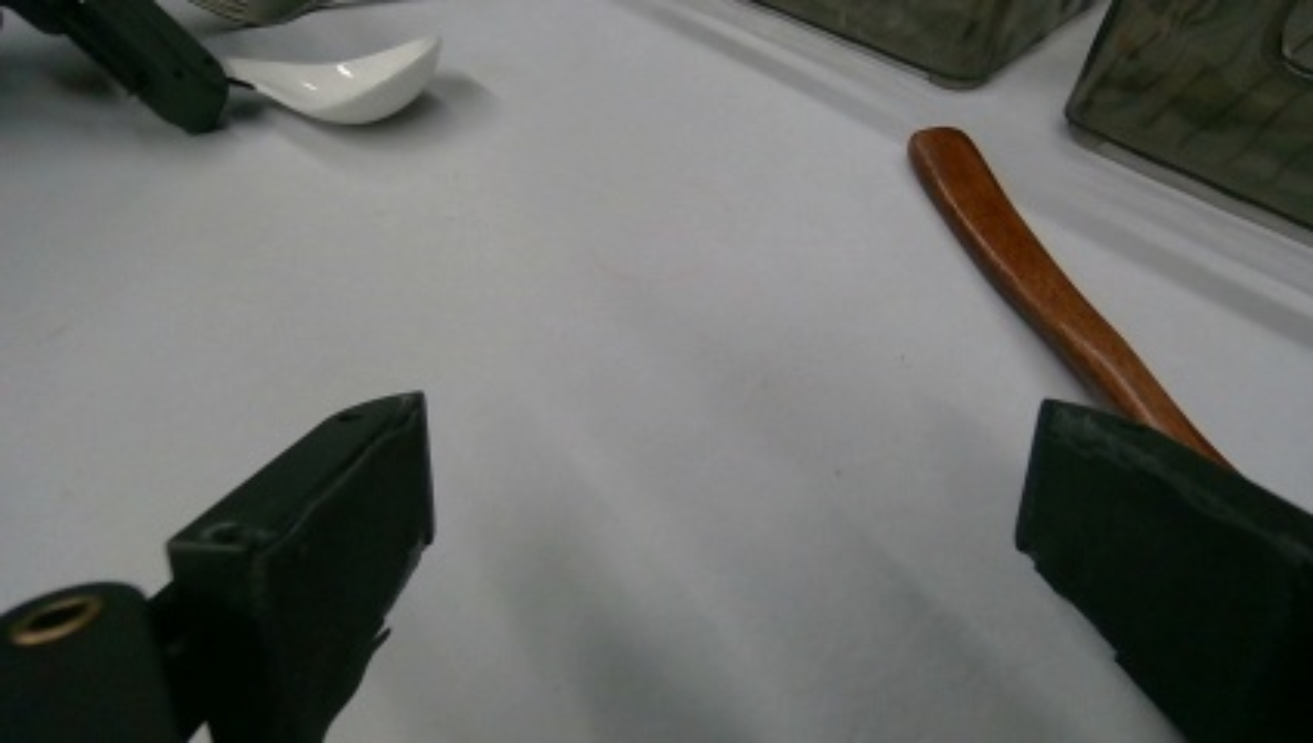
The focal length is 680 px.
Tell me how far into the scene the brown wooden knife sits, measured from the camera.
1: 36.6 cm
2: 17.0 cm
2
